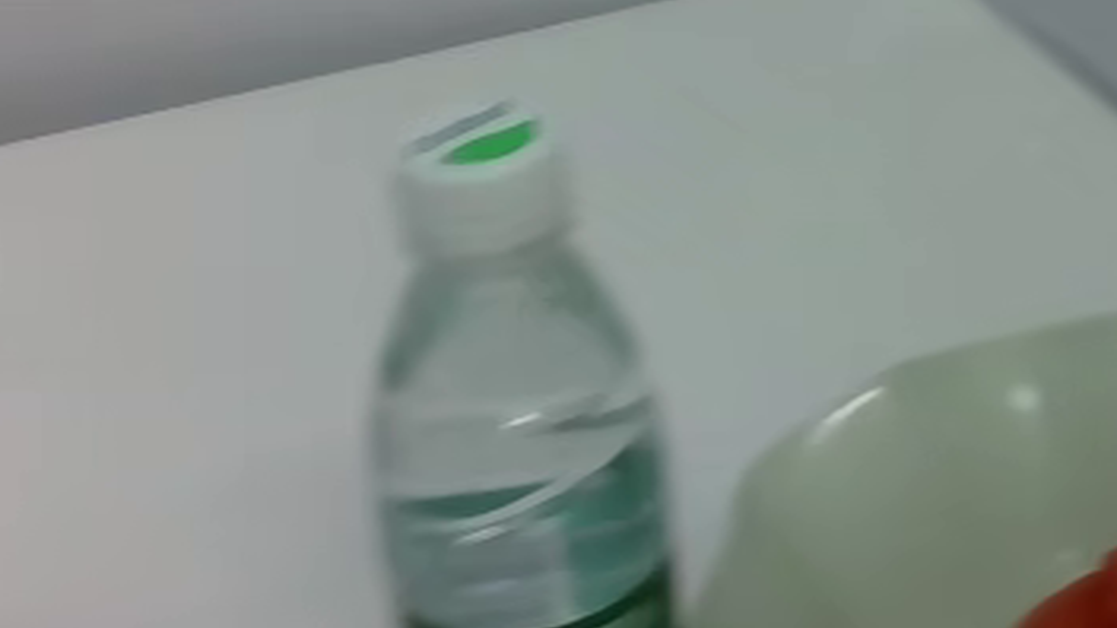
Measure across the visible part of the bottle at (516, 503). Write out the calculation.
True size ≈ 5.4 cm
Edge pixels: (385, 523), (662, 483)
Size in pixels = √((662 - 385)² + (523 - 483)²) = 280 px
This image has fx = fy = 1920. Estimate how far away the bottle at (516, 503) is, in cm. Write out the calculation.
Distance = focal length · true size / size in pixels = 1920 · 5.4 / 280 = 37.0 cm
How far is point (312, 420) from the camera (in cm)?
57.3
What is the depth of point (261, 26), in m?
0.771
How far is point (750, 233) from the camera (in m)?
0.652
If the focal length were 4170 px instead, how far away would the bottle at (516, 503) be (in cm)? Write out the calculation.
Distance = focal length · true size / size in pixels = 4170 · 5.4 / 280 = 80.4 cm
